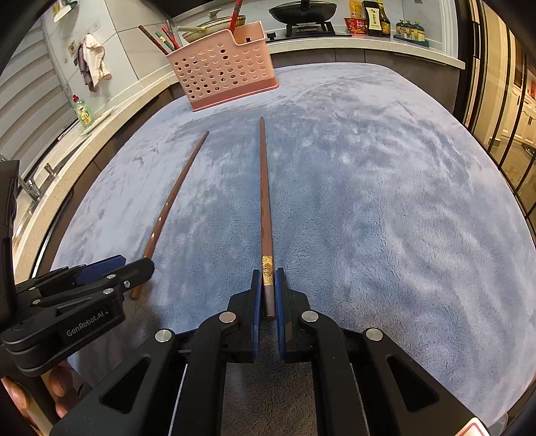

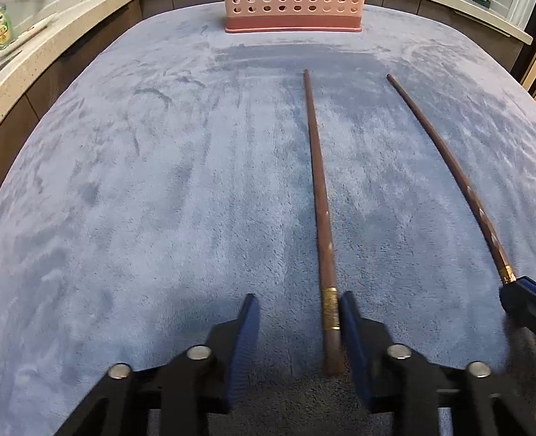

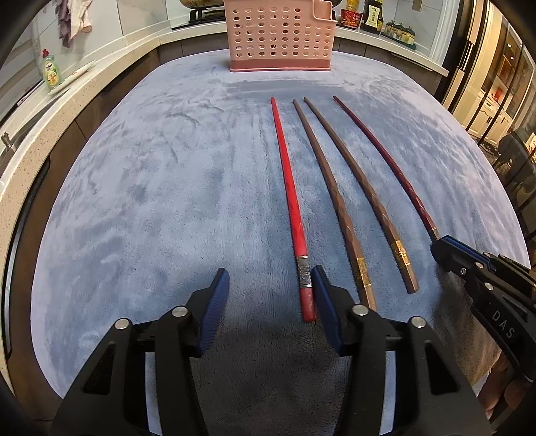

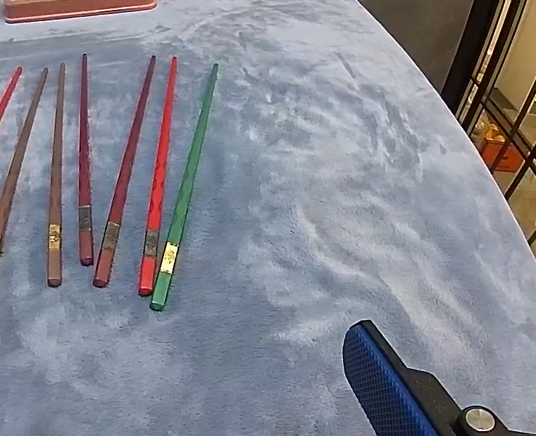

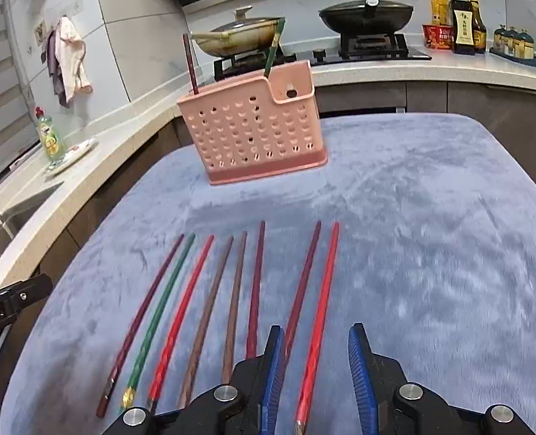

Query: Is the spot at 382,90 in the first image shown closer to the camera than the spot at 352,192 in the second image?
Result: no
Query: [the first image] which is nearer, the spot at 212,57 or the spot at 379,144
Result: the spot at 379,144
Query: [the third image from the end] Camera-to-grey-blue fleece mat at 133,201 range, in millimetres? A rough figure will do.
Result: around 149 mm
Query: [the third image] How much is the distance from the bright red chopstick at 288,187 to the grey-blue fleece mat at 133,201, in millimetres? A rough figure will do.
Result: around 129 mm
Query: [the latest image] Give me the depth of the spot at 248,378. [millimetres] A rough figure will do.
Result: around 84 mm
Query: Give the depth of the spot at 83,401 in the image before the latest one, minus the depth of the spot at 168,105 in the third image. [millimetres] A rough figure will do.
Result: -57 mm
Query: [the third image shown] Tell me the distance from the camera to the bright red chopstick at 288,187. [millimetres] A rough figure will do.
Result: around 150 mm
